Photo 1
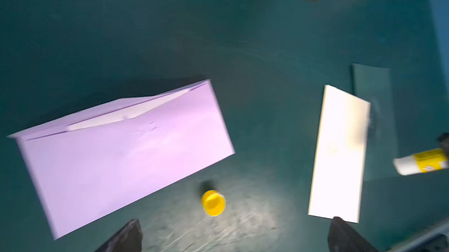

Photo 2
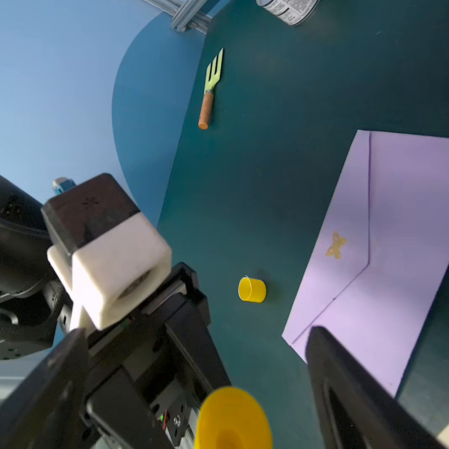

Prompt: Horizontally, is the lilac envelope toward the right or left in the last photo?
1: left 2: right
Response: 2

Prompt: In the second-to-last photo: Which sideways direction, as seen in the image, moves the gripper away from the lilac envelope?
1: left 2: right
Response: 2

